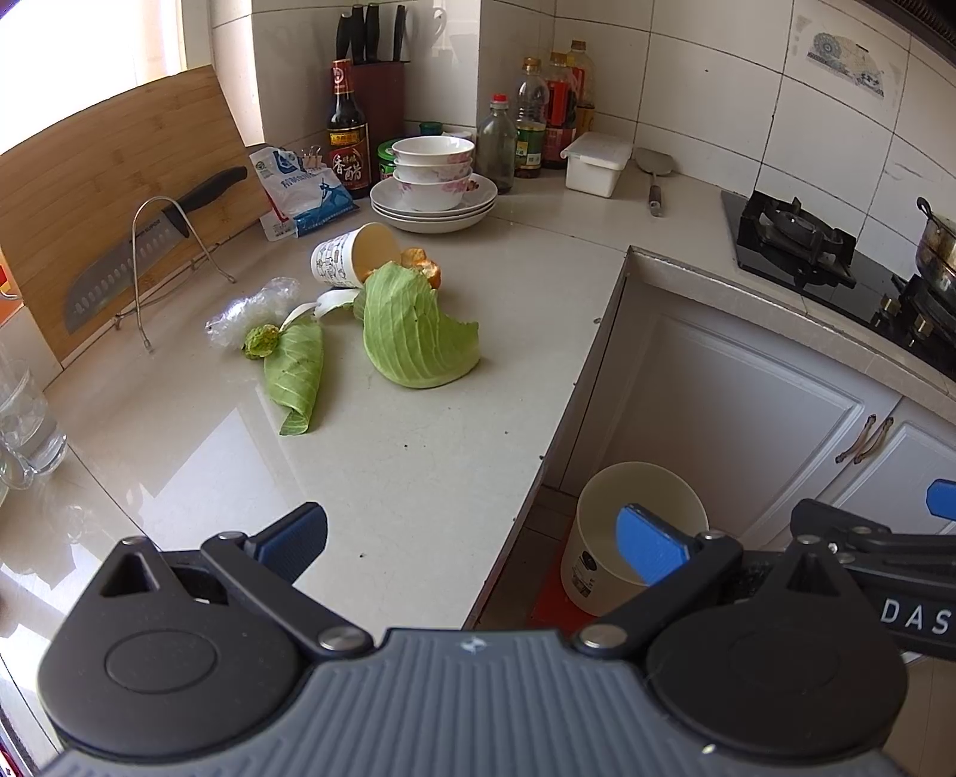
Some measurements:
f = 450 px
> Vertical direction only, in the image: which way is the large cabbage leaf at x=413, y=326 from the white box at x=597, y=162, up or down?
down
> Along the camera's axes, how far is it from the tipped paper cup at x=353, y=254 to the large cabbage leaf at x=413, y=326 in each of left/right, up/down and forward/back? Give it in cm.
right by 6.9 / down by 8.3 / back by 5.9
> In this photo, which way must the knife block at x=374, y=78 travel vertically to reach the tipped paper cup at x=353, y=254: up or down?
down
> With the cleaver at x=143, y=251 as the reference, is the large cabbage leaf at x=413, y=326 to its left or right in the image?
right
